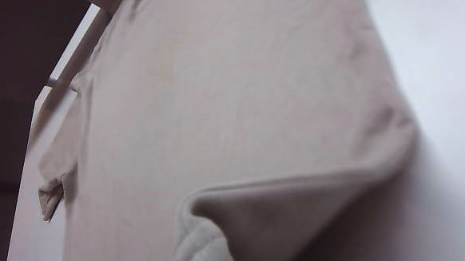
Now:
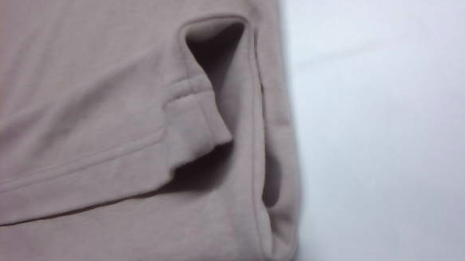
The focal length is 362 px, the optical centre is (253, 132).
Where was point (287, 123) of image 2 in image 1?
[372, 33]
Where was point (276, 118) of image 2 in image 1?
[365, 33]
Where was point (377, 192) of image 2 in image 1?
[437, 45]
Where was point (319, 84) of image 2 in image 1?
[389, 4]
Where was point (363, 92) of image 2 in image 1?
out of view
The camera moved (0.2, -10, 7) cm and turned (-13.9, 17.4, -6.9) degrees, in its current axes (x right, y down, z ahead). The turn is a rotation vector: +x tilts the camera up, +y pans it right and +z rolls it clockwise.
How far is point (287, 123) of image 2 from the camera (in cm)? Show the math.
Match in image 1: (372, 33)
Lens distortion: small
Corrected for the turn = (372, 33) rotated by (13.9, -17.4, 6.9) degrees = (280, -52)
Shift in y = -52 - 123 = -175 px
Pixels from centre = -52 - 132 = -184 px
Depth = (focal length × move down - pixels from centre × move ahead) / shift = (362 × (-10) - (-184) × 7) / (-175) = (-3620 - (-1288)) / (-175) = -2332 / (-175) = 13.3 cm
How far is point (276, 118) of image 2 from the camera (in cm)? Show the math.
Match in image 1: (365, 33)
Lens distortion: small
Corrected for the turn = (365, 33) rotated by (13.9, -17.4, 6.9) degrees = (273, -53)
Shift in y = -53 - 118 = -171 px
Pixels from centre = -53 - 132 = -185 px
Depth = (focal length × move down - pixels from centre × move ahead) / shift = (362 × (-10) - (-185) × 7) / (-171) = (-3620 - (-1295)) / (-171) = -2325 / (-171) = 13.6 cm
